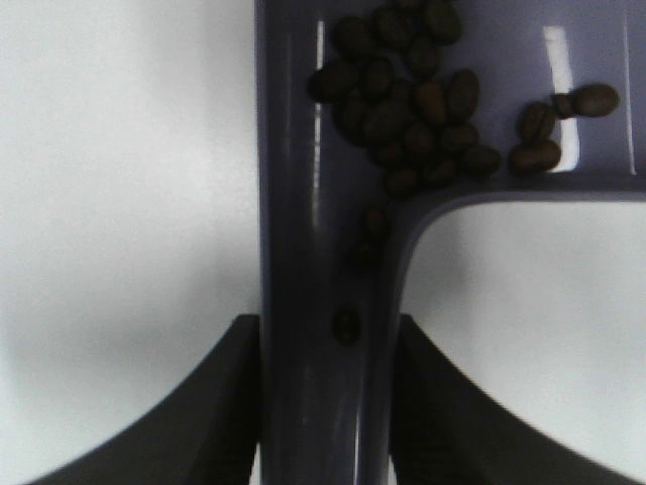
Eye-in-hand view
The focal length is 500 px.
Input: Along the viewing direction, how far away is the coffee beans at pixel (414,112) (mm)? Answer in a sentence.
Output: In camera coordinates, the coffee beans at pixel (414,112) has a depth of 112 millimetres.
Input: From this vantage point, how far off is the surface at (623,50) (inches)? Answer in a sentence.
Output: Seen from the camera, the surface at (623,50) lies at a depth of 4.5 inches.
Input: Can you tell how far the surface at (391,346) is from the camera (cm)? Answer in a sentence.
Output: The estimated depth of the surface at (391,346) from the camera is 11.1 centimetres.
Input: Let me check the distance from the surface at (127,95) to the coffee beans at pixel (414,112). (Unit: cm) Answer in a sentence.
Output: The real-world distance between the surface at (127,95) and the coffee beans at pixel (414,112) is approximately 6.5 centimetres.
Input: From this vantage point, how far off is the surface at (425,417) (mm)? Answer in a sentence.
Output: The estimated depth of the surface at (425,417) from the camera is 86 millimetres.
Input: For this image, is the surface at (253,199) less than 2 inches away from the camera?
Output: no
